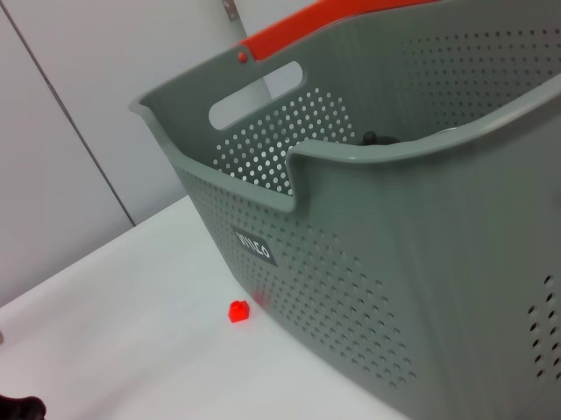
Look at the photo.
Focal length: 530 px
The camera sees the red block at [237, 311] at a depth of 448 mm.
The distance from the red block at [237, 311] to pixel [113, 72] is 395 mm.
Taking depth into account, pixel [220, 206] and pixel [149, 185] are 406 mm apart.
